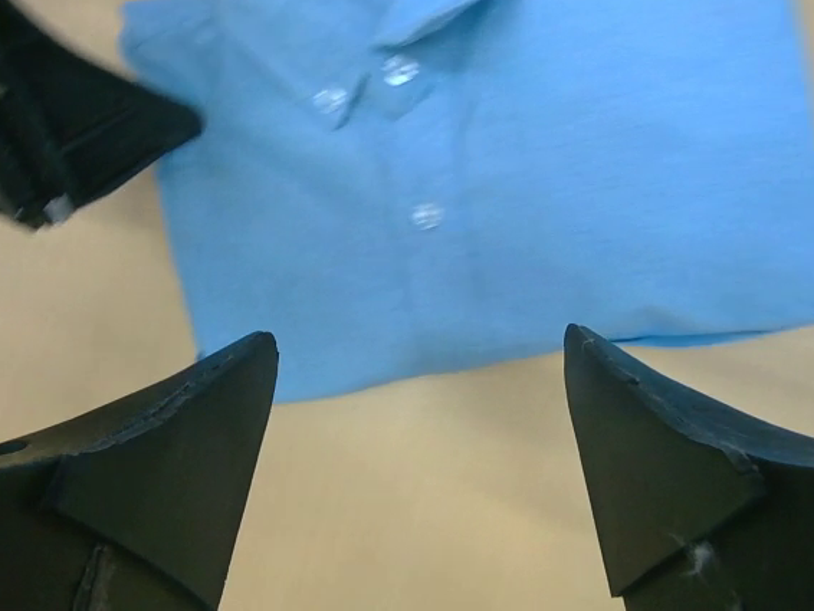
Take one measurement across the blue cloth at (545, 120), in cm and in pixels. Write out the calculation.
True size ≈ 30.1 cm
Endpoints: (159, 174), (811, 83)
Size in the image = √((811 - 159)² + (174 - 83)²) = 658 px
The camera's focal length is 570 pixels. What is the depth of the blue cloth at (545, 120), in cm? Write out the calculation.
Distance from the camera = focal length · true size / size in the image = 570 · 30.1 / 658 = 26.1 cm
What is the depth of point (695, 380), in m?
0.25
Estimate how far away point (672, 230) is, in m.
0.24
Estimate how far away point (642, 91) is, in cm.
24.1
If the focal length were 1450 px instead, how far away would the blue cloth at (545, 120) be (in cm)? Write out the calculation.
Distance from the camera = focal length · true size / size in the image = 1450 · 30.1 / 658 = 66.3 cm
